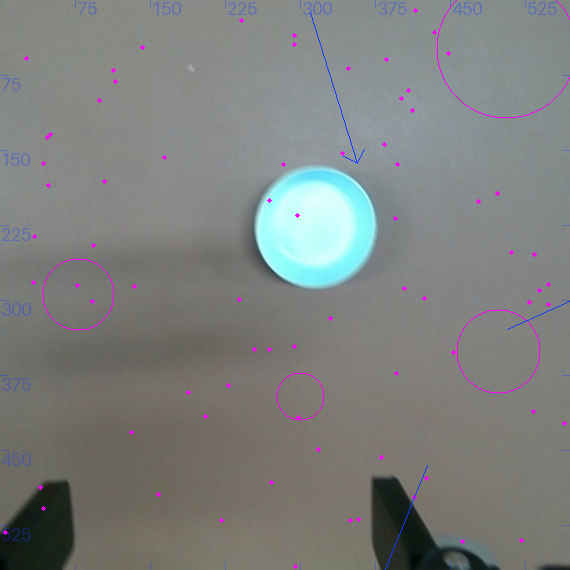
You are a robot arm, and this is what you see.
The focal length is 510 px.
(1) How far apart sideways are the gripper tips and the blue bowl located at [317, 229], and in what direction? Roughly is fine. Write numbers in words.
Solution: Right eighty-one millimetres.
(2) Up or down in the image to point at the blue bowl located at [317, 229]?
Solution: Up.
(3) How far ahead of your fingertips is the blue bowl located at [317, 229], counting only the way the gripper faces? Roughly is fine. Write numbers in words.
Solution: Three hundred ninety-four millimetres.
